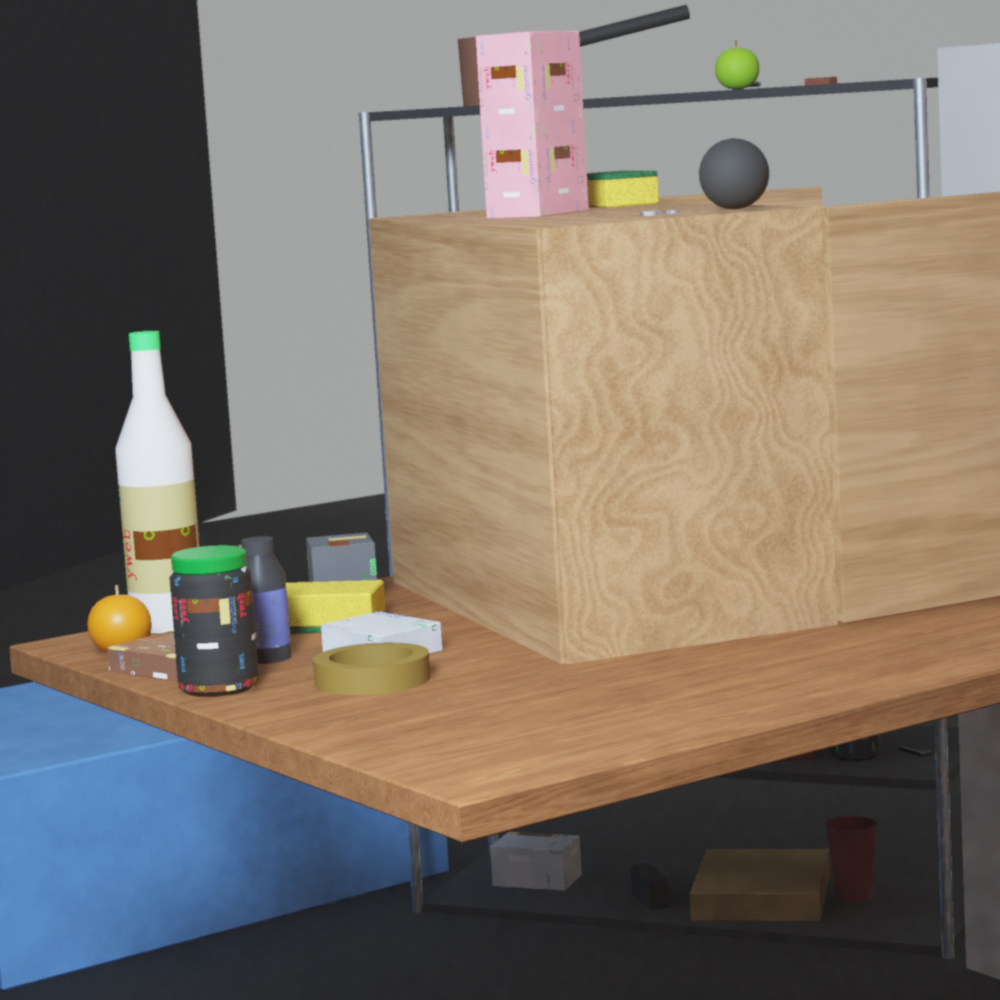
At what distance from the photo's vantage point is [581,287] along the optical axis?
2.203 meters

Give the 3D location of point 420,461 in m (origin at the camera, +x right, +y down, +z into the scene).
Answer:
(-0.082, -0.040, 2.557)

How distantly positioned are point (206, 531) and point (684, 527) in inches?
201.92

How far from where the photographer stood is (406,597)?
8.528ft

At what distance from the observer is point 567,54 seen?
8.055 feet

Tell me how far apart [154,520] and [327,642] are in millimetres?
253

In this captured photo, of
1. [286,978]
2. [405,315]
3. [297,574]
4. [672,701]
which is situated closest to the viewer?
[672,701]

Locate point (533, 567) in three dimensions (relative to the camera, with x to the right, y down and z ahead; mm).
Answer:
(31, 63, 2285)

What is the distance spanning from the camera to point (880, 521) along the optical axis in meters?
2.339

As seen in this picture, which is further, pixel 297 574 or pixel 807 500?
pixel 297 574

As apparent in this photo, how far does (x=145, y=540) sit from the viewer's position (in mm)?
2480

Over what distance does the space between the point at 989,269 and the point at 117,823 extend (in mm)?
1699

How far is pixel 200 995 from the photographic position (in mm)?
3398

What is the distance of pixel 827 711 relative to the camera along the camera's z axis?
201.6 cm

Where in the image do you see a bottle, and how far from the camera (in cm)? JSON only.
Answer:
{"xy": [268, 601], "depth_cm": 231.3}

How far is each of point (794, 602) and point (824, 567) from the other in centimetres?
4.4

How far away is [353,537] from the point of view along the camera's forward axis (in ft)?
8.502

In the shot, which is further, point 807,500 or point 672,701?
point 807,500
